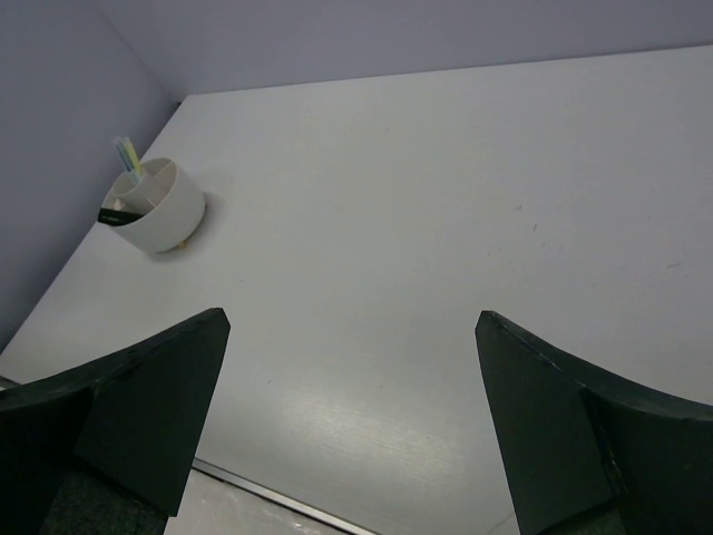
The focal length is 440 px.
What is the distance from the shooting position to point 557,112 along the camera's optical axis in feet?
2.049

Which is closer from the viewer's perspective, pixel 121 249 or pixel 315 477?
pixel 315 477

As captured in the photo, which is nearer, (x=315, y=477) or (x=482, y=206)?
(x=315, y=477)

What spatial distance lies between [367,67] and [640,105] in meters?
0.463

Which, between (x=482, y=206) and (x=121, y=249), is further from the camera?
(x=121, y=249)

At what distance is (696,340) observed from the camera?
1.351 ft

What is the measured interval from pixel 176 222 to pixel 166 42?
48.3 centimetres

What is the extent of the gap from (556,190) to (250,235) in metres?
0.454

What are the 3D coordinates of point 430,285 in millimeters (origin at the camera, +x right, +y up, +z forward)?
(79, -27, 540)

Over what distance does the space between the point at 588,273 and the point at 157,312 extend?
0.607 meters

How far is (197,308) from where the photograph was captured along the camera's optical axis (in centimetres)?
65.2

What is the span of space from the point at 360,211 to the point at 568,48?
41.0 cm

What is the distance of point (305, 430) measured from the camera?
1.621 ft

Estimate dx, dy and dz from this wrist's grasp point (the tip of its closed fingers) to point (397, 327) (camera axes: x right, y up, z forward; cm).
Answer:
(4.3, -5.6, 37.6)

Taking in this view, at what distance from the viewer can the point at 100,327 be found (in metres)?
0.703

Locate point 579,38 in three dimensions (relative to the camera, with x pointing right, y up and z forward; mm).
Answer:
(321, 339, 649)

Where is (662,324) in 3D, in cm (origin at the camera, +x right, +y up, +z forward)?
(29.3, -6.0, 42.9)

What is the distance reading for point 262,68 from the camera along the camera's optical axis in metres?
0.904

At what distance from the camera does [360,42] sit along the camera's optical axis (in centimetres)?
77.6

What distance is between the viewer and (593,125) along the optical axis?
59.0 cm

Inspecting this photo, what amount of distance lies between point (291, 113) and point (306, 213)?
0.907 feet

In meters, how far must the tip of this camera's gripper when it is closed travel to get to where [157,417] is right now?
0.066

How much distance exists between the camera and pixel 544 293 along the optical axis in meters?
0.487

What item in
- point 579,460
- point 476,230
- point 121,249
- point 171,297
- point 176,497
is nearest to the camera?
point 579,460

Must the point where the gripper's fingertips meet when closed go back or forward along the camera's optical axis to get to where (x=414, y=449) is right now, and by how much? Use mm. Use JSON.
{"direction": "forward", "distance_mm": 296}

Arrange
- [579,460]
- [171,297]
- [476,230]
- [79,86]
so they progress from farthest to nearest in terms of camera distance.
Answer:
[79,86]
[171,297]
[476,230]
[579,460]

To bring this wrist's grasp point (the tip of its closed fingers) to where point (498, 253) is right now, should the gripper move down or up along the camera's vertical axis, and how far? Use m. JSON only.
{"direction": "up", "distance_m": 0.032}
